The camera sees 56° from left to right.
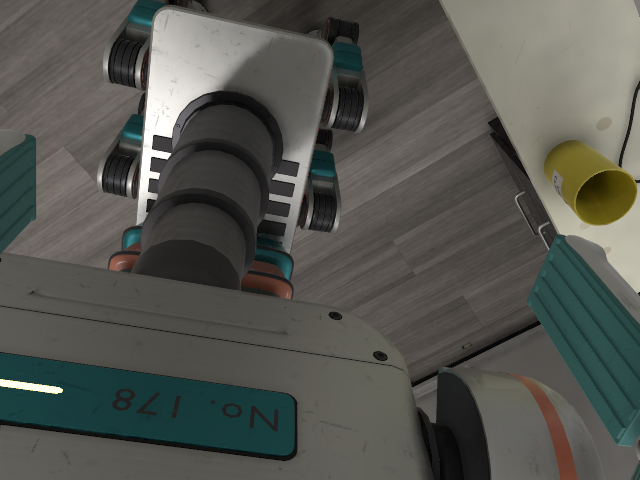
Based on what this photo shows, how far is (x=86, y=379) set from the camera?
1.279 ft

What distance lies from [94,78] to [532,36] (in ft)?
3.82

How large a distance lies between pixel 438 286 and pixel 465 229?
0.21 m

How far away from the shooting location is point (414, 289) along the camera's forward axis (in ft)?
6.25

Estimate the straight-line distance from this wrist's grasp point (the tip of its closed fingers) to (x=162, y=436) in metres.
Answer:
0.24

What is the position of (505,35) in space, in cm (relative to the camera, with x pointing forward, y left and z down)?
(79.1, -24.2, -26.7)

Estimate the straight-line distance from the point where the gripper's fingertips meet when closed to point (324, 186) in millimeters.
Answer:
1112

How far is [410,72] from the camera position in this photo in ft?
5.20

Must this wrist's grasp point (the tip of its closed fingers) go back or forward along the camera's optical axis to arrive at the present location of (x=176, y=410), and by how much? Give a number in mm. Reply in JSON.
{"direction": "forward", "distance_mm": 210}

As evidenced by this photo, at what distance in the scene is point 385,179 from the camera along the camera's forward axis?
1.73 m

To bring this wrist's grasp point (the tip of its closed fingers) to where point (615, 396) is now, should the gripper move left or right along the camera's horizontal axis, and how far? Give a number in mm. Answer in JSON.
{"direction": "right", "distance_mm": 72}

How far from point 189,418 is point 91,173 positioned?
1451 mm

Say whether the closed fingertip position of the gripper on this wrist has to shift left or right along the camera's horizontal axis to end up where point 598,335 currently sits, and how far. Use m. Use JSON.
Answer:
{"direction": "right", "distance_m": 0.073}

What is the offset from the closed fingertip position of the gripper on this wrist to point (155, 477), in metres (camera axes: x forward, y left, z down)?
(0.167, 0.087, 0.138)

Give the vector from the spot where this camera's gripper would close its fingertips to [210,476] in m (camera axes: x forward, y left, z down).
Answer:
(0.176, 0.058, 0.140)

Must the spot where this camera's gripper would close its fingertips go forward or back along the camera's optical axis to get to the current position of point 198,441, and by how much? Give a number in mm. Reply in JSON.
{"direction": "forward", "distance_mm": 193}

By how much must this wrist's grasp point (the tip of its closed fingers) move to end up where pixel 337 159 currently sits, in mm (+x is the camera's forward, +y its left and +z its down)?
(1520, -54, -220)

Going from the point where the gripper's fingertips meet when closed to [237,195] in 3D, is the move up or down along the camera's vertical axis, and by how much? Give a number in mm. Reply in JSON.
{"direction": "up", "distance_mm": 52}

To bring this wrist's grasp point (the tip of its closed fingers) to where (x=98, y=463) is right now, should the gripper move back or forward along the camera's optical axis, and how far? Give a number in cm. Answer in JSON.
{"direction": "forward", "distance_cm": 16.7}

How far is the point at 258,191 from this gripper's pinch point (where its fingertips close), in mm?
703
